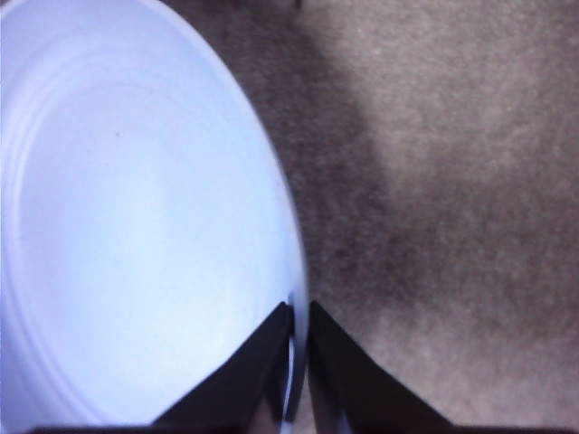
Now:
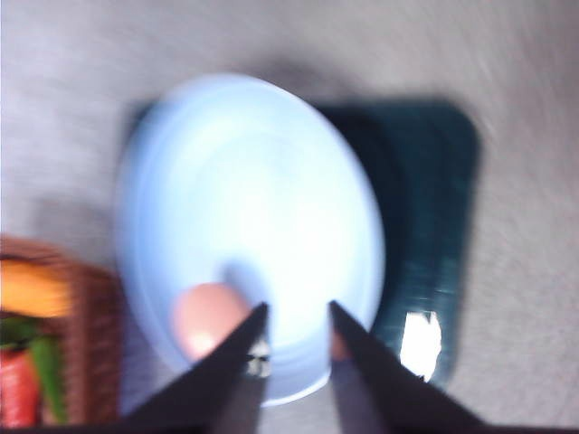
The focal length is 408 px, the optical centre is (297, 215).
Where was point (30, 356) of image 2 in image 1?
out of view
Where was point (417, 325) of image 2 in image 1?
out of view
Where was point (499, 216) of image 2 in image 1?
out of view
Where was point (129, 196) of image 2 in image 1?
out of view
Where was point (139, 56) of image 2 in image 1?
out of view
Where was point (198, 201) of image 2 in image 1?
out of view
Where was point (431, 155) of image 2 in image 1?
out of view
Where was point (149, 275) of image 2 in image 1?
out of view
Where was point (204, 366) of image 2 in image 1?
on the gripper
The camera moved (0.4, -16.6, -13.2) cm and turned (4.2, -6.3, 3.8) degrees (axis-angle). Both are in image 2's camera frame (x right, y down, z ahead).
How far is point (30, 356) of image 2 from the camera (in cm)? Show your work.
Same point in image 1: out of view, so can't triangulate
Depth ~ 36.4 cm
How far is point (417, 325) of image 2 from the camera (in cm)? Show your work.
Same point in image 1: out of view, so can't triangulate
Depth ~ 22.3 cm
